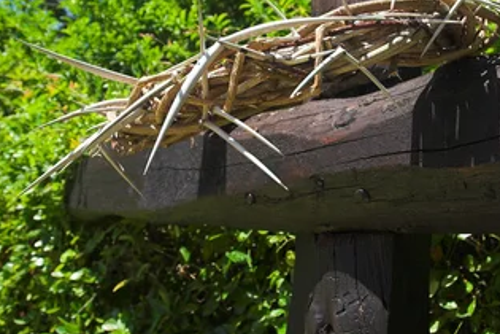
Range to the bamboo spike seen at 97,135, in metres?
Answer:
0.443 metres
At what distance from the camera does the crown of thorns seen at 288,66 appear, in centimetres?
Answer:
44.2 centimetres
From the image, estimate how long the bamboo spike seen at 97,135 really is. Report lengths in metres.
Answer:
0.114 metres
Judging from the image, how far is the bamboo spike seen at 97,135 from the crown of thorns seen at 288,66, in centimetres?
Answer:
12.6 centimetres
